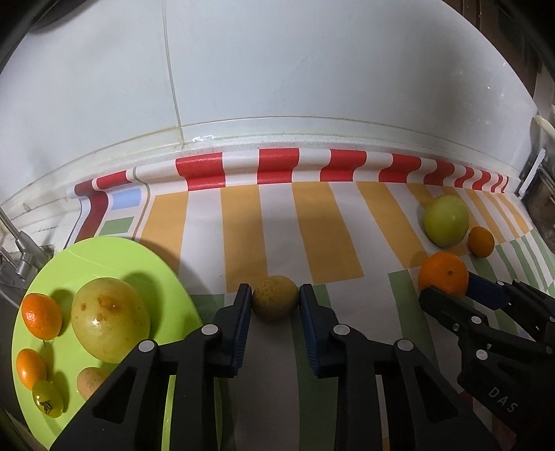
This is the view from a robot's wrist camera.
Between the lime-green plate at (104, 256) and the big yellowish fruit at (111, 320), the one that comes first in depth is the big yellowish fruit.
Of the spot at pixel (427, 100) and the small brownish-yellow fruit at (274, 302), the camera is closer to the small brownish-yellow fruit at (274, 302).
The camera is separated from the striped mat at (242, 226) by 6.7 inches.
By my estimate, the spot at pixel (291, 341) is 4.5 inches from the camera.
The distance of the big yellowish fruit at (111, 320) from the striped mat at (242, 226) is about 4.7 inches.
Measured from the camera, the closer of the spot at pixel (125, 317) and the spot at pixel (319, 180) is the spot at pixel (125, 317).
The picture puts the spot at pixel (128, 248) at a depth of 5.1 inches.
